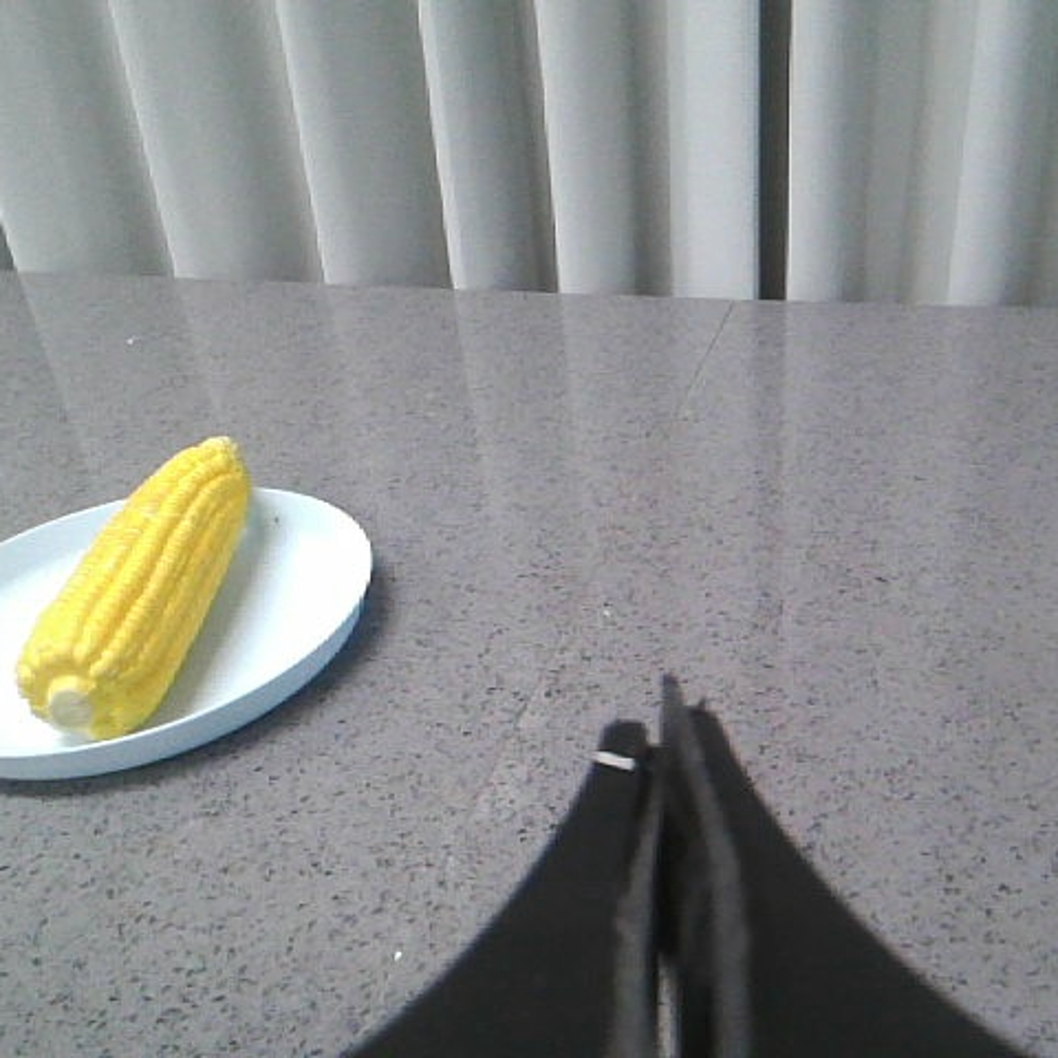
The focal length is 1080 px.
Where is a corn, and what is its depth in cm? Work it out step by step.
Position in the image: (106, 649)
Opposite edges: (86, 552), (203, 615)
Size in the image = sqrt((203 - 86)^2 + (615 - 552)^2) = 133 px
Physical size ≈ 4.9 cm
Distance from the camera = focal length * physical size / size in the image = 1080 * 4.9 / 133 = 39.8 cm
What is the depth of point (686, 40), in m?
0.727
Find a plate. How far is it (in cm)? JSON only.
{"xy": [283, 616], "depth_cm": 45.0}
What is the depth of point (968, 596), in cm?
45.0
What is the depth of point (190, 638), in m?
0.414
